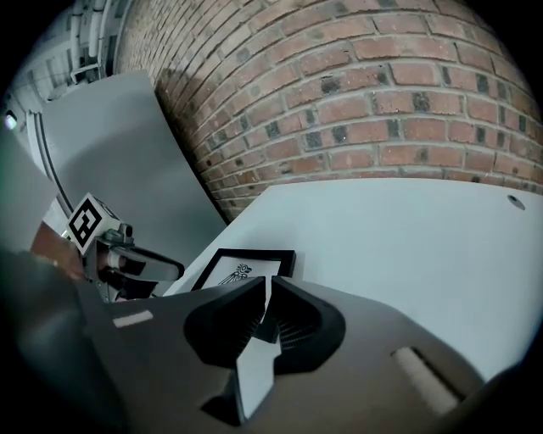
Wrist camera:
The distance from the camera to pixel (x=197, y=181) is 0.544 metres.
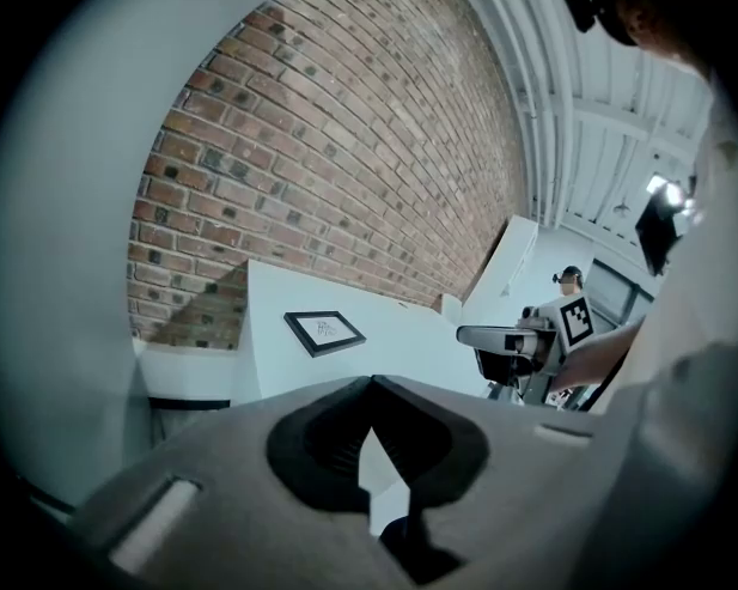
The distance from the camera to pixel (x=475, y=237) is 1.269 metres.
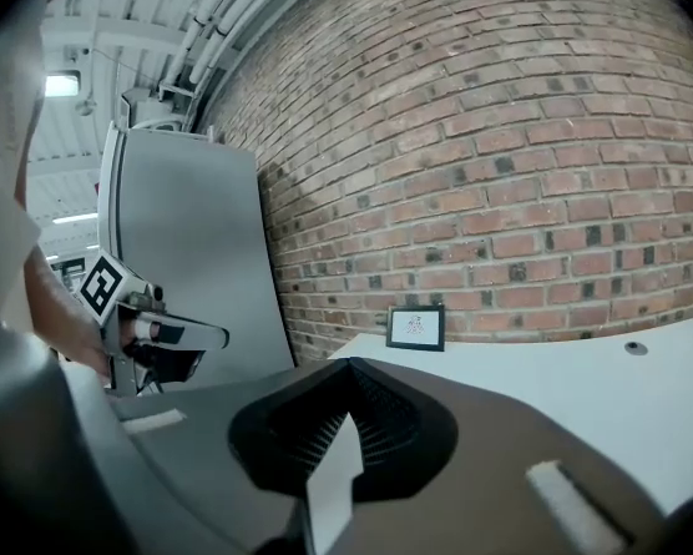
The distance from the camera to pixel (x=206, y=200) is 0.519 metres.
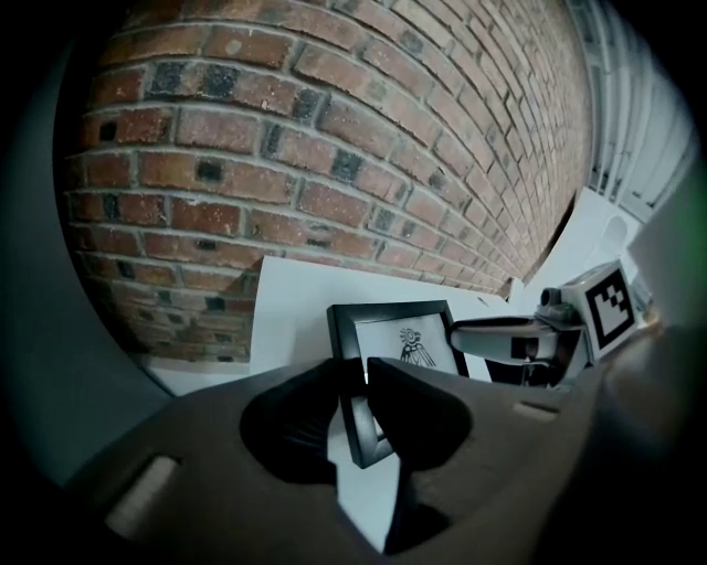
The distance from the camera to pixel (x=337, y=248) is 0.298 metres.
